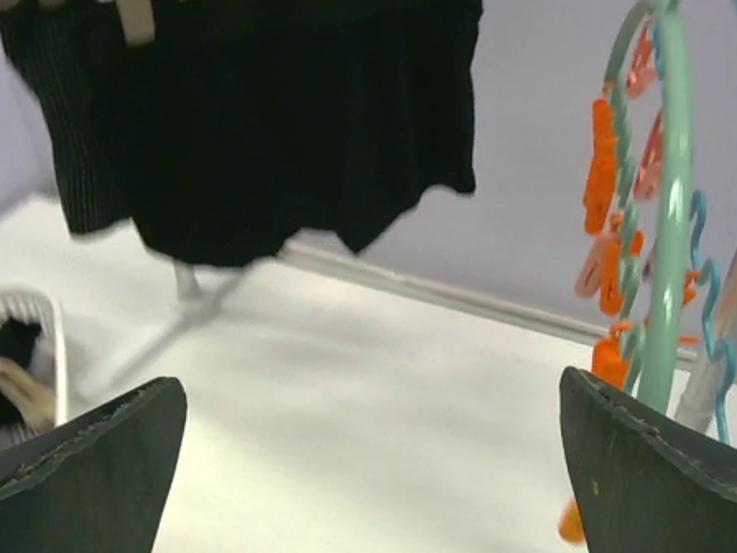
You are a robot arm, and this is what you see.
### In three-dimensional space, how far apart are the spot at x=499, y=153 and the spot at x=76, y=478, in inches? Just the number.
28.1

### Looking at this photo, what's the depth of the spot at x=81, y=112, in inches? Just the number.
20.2

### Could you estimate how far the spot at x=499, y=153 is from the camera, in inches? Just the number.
30.0

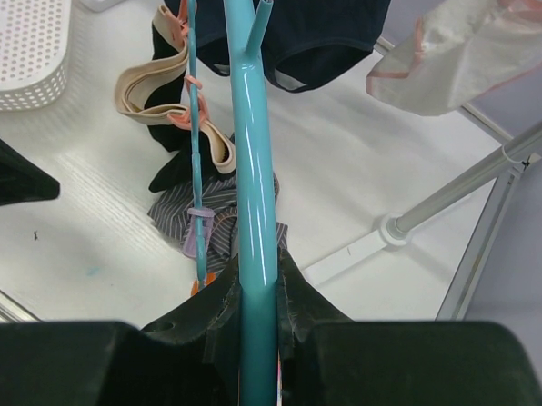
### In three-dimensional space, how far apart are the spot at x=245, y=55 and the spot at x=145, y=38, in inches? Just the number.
21.7

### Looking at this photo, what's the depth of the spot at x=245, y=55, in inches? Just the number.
4.9

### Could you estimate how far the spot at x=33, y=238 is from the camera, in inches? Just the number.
18.0

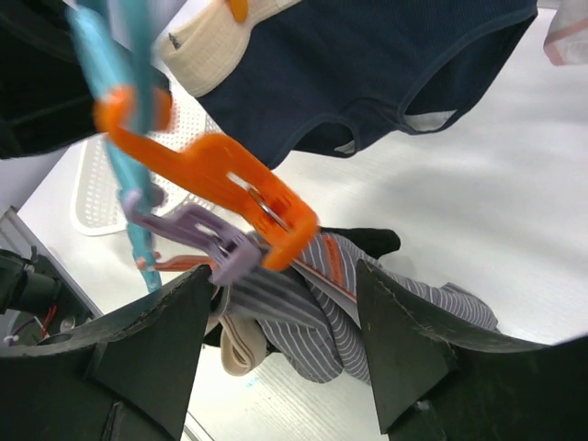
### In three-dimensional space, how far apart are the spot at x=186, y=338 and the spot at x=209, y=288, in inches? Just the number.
1.3

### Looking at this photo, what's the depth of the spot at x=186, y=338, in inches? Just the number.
4.5

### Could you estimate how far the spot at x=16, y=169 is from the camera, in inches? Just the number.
29.4

